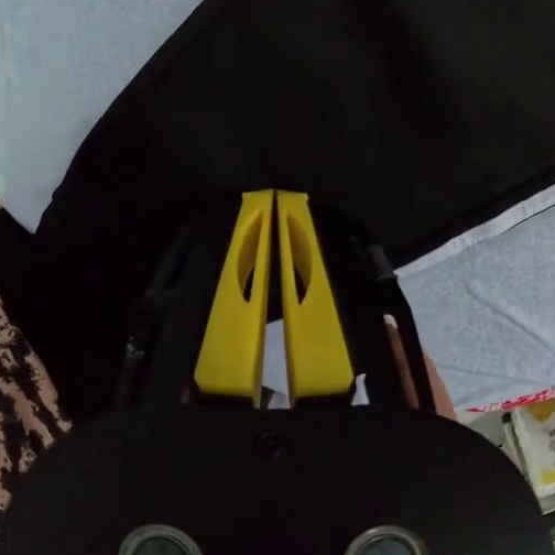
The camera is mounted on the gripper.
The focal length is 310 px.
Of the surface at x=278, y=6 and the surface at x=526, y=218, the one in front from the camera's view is the surface at x=278, y=6.
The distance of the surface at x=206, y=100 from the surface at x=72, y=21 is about 131 mm.
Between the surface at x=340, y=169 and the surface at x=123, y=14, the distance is 165 mm.
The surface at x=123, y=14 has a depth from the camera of 127 mm.
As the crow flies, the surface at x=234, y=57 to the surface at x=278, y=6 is 35 mm.
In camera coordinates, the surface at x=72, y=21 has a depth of 133 mm.
